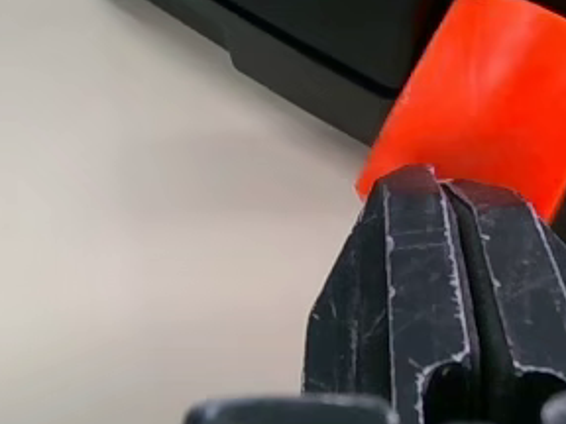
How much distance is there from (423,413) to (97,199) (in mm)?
113

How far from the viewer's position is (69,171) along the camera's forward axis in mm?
164

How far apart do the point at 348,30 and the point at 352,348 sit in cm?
7.4

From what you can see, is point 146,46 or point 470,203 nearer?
point 470,203

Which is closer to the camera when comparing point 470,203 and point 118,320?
point 470,203

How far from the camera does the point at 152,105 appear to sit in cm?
17.2

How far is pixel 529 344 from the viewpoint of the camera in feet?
0.201

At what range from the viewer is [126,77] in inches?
6.90

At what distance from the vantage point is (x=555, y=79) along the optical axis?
3.99 inches

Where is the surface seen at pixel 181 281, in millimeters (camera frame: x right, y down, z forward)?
(-19, 13, 153)

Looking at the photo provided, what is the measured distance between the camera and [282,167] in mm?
165

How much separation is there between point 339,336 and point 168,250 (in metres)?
0.091

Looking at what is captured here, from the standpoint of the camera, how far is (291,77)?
152 mm

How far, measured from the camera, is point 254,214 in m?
0.160

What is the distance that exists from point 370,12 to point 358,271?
0.061 metres

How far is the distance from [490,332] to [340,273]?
0.056 feet

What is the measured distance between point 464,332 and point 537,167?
0.159 ft

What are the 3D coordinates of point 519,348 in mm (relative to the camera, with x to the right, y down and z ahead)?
(19, 11, 61)

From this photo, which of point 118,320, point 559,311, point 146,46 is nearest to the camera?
point 559,311

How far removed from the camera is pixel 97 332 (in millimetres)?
148

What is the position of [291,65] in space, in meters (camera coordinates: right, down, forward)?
(0.002, -0.028, 0.148)

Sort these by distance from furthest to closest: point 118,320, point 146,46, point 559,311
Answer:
1. point 146,46
2. point 118,320
3. point 559,311
